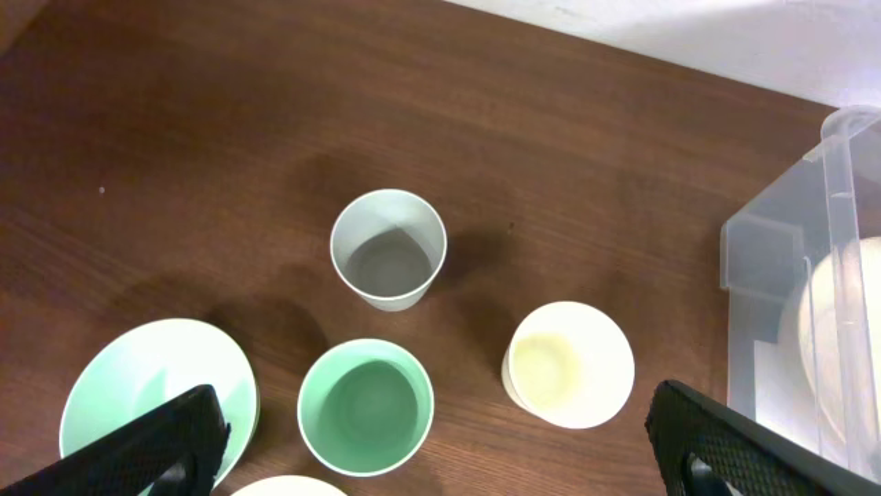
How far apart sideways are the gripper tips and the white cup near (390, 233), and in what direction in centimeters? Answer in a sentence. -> Lining my fingers up with the white cup near (390, 233) takes a sideways move of 4.1 centimeters left.
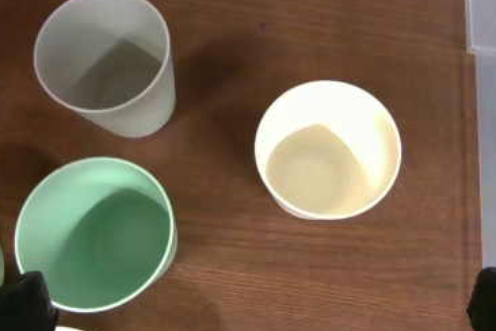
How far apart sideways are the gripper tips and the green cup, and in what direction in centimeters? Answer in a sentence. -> Lining my fingers up with the green cup takes a sideways move of 11.2 centimeters left.
